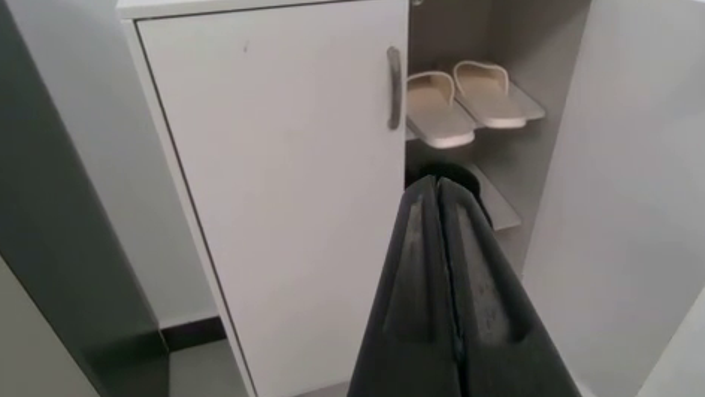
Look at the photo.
Quick one: depth of pixel (538, 206)?
Answer: approximately 33.1 inches
is pixel (683, 229) further away than 50 inches from cam
Answer: no
Based on this photo, what's the distance between pixel (683, 229) and pixel (247, 121)?
Answer: approximately 23.0 inches
